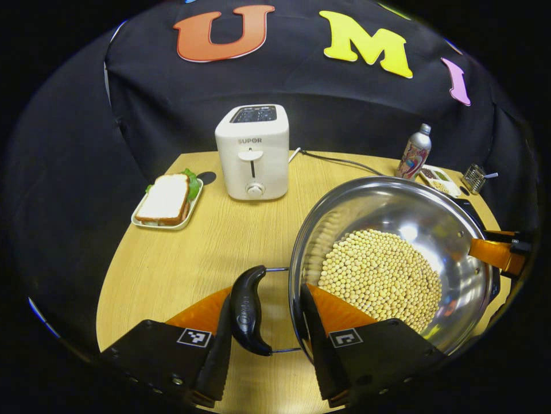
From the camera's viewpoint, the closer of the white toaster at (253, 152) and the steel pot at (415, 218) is the steel pot.
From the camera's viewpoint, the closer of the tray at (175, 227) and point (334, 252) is point (334, 252).
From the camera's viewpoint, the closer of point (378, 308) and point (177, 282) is point (378, 308).
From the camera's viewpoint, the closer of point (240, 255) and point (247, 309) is point (247, 309).
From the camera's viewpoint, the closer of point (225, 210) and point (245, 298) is point (245, 298).
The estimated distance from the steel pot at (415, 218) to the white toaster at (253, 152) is 24.5 cm.
